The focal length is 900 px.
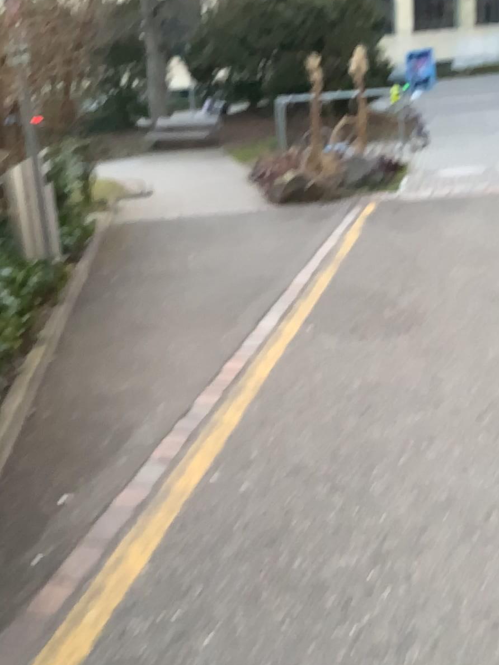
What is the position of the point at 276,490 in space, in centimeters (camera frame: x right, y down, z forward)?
(10, 60, 340)

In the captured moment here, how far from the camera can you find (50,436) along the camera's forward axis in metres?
4.05

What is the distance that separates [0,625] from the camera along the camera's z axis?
2639 mm

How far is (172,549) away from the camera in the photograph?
9.90 feet

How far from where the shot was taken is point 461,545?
9.52ft

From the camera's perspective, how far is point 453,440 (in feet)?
12.3

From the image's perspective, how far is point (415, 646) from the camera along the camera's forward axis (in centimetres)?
241

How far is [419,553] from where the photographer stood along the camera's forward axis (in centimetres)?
287

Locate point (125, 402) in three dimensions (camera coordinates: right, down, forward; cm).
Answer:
(-61, 35, 443)

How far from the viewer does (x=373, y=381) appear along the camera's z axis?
15.0 ft

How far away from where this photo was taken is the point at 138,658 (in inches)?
96.3

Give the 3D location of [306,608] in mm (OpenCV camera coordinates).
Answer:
(162, 796, 2624)
